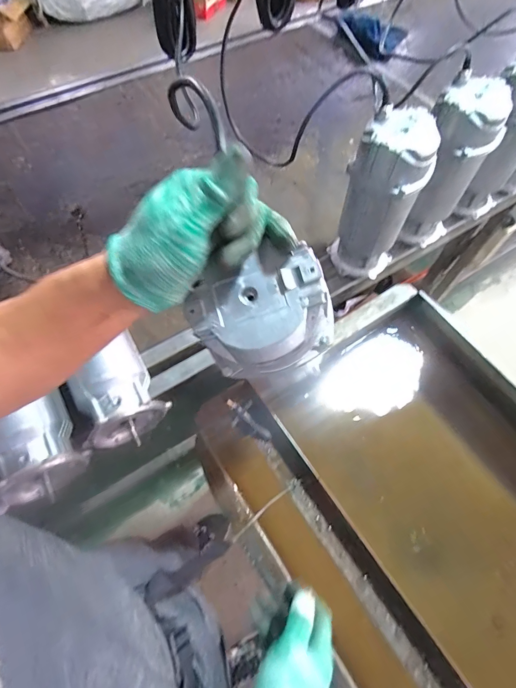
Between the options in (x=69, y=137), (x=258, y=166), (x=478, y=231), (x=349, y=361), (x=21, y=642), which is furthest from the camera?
(x=478, y=231)

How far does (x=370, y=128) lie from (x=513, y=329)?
1.600 metres

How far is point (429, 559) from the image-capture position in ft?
2.303

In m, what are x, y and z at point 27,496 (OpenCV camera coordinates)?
(-0.370, 0.246, 0.568)

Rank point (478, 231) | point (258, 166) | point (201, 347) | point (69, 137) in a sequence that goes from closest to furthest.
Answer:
1. point (201, 347)
2. point (258, 166)
3. point (69, 137)
4. point (478, 231)

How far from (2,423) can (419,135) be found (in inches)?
30.33

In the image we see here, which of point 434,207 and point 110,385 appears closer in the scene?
point 110,385

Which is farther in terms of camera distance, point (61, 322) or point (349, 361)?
point (349, 361)

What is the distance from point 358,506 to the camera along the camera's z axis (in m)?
0.769

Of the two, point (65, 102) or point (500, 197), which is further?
point (65, 102)

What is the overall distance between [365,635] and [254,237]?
33.45 inches

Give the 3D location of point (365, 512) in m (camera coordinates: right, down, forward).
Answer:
(0.233, 0.364, 0.762)

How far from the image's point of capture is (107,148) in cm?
102.5

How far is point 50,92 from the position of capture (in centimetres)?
109.4

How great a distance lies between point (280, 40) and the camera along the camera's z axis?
50.15 inches

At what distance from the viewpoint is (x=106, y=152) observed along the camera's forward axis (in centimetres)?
103.0

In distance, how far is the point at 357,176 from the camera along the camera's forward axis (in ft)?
2.032

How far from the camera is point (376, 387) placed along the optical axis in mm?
799

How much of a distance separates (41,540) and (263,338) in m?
0.260

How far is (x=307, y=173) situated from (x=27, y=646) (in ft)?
3.386

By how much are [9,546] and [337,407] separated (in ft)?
2.182

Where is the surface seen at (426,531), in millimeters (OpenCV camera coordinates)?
(349, 390, 732)

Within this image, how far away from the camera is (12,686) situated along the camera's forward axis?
0.188 m
